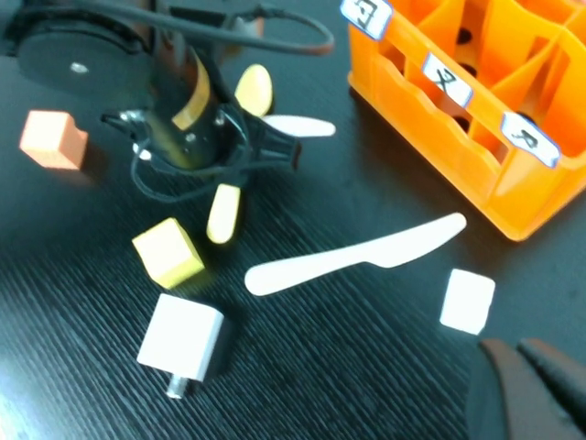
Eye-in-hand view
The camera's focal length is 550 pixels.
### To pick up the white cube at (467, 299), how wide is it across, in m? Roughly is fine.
I'd put it at 0.03 m.

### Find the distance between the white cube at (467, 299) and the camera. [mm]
Around 399 mm.

